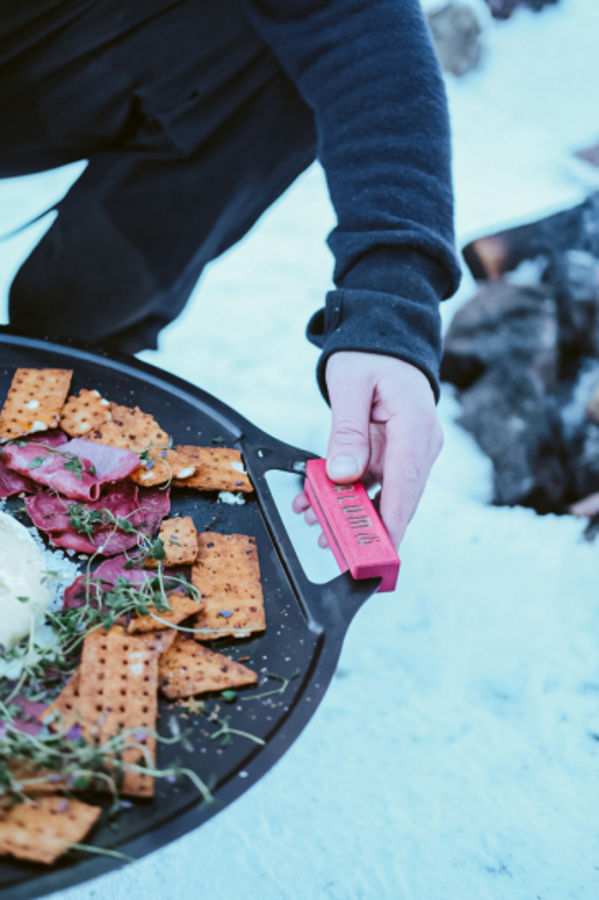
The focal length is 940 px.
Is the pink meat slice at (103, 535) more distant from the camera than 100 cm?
no
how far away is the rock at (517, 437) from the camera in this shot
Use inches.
43.3 in
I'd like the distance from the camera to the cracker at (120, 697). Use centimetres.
50.2 cm
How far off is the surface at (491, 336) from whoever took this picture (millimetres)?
1204 mm
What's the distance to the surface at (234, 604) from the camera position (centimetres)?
57.2 cm
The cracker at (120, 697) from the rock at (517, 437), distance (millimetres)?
709 mm
